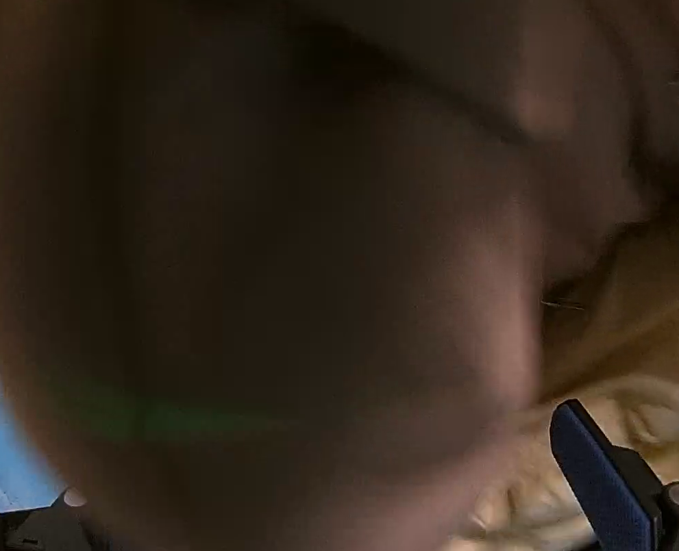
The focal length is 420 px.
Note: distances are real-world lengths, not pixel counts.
[INFO] distance from point 660,521 to point 578,426: 37 mm
[INFO] estimated depth of point 81,547: 53 mm
[INFO] Distance (point 57,534, point 650,547): 111 mm
